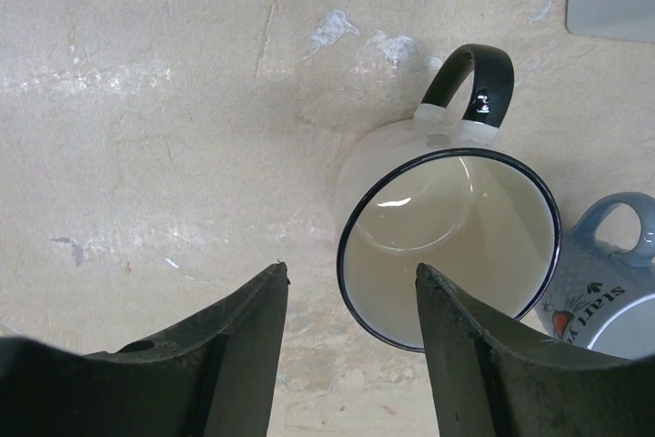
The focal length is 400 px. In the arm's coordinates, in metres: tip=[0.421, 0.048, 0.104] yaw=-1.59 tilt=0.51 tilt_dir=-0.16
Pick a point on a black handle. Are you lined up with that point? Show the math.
Black handle: at (477, 58)
Going straight down, the gripper lands at: (348, 286)
Offset right in the image ≈ 0.046 m
Offset up in the image ≈ 0.084 m
Image right, in the arm's axes = (cos(yaw), sin(yaw)) = (cos(-1.59), sin(-1.59)) = (-0.019, -1.000)
Image up, in the arm's axes = (-sin(yaw), cos(yaw)) = (1.000, -0.019)
Move = offset right · image right + offset up · image up = 0.046 · (-0.019, -1.000) + 0.084 · (1.000, -0.019) = (0.083, -0.048) m
Target = tip + move = (0.421, 0.048) + (0.083, -0.048) = (0.504, 0.000) m
Distance to move = √(0.083² + (-0.048)²) = 0.096 m
Lined up (within 0.02 m)? 0.096 ≥ 0.02, so no
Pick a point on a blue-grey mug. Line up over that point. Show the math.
Blue-grey mug: at (619, 307)
Going straight down, the gripper lands at: (348, 286)
Offset right in the image ≈ 0.117 m
Offset up in the image ≈ -0.016 m
Image right, in the arm's axes = (cos(yaw), sin(yaw)) = (cos(-1.59), sin(-1.59)) = (-0.019, -1.000)
Image up, in the arm's axes = (-sin(yaw), cos(yaw)) = (1.000, -0.019)
Move = offset right · image right + offset up · image up = 0.117 · (-0.019, -1.000) + (-0.016) · (1.000, -0.019) = (-0.018, -0.117) m
Target = tip + move = (0.421, 0.048) + (-0.018, -0.117) = (0.403, -0.069) m
Distance to move = √((-0.018)² + (-0.117)²) = 0.118 m
Already lined up (within 0.02 m)? 0.118 ≥ 0.02, so no
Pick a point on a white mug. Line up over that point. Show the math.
White mug: at (445, 205)
Going straight down, the gripper lands at: (348, 286)
Offset right in the image ≈ 0.064 m
Offset up in the image ≈ 0.008 m
Image right, in the arm's axes = (cos(yaw), sin(yaw)) = (cos(-1.59), sin(-1.59)) = (-0.019, -1.000)
Image up, in the arm's axes = (-sin(yaw), cos(yaw)) = (1.000, -0.019)
Move = offset right · image right + offset up · image up = 0.064 · (-0.019, -1.000) + 0.008 · (1.000, -0.019) = (0.007, -0.064) m
Target = tip + move = (0.421, 0.048) + (0.007, -0.064) = (0.428, -0.016) m
Distance to move = √(0.007² + (-0.064)²) = 0.064 m
Already lined up (within 0.02 m)? 0.064 ≥ 0.02, so no
